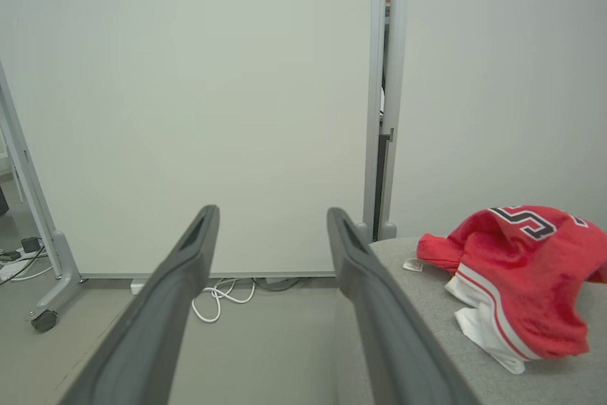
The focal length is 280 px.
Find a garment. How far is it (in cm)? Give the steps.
Pixel: (530, 275)
Endpoints: (498, 207), (563, 356)
Apparent size = √((563 - 498)² + (356 - 207)²) = 163 px
Actual size ≈ 15.2 cm
Depth = focal length · actual size / apparent size = 280 · 15.2 / 163 = 26.1 cm
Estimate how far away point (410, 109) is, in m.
0.666
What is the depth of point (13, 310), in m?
0.890
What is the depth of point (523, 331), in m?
0.218
